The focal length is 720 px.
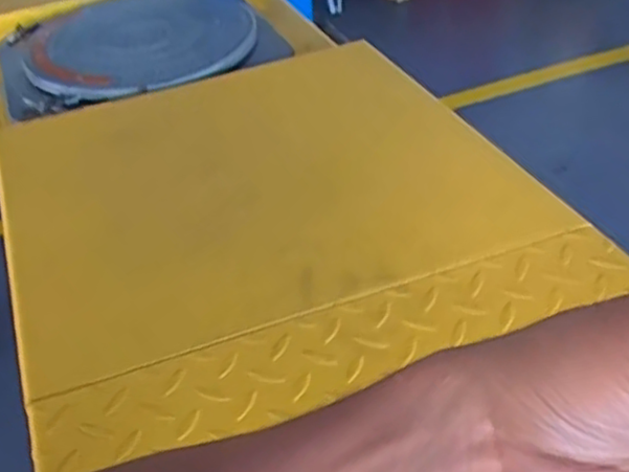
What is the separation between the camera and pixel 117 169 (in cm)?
70.8

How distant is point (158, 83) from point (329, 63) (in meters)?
0.227

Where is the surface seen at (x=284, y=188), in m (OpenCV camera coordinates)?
(-0.036, -0.054, 0.829)

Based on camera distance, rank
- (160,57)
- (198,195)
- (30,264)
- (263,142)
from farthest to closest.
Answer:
(160,57) > (263,142) > (198,195) > (30,264)

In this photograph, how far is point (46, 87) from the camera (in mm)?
916

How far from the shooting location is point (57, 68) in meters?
1.011

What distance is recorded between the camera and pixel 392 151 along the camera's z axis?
90.1cm

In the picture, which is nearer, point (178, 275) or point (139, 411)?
point (139, 411)

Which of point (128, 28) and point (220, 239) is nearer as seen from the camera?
point (220, 239)

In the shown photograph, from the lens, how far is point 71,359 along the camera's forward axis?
701mm

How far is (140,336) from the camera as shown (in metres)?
0.732

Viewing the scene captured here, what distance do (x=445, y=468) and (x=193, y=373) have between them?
1.136 feet

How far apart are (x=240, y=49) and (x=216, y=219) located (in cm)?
37.0

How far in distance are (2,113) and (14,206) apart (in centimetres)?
32.8

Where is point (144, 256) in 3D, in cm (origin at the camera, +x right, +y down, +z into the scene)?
(-17.6, 2.2, 73.4)

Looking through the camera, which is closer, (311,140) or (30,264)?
(30,264)

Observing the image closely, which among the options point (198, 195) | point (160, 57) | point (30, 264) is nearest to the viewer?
point (30, 264)

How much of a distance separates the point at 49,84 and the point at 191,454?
739 mm

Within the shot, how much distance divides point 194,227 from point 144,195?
2.55 inches

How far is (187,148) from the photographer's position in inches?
30.10

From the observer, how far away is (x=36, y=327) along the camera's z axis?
0.694m

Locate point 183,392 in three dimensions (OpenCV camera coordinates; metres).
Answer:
(-0.096, 0.116, 0.523)

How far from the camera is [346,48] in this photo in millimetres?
1001
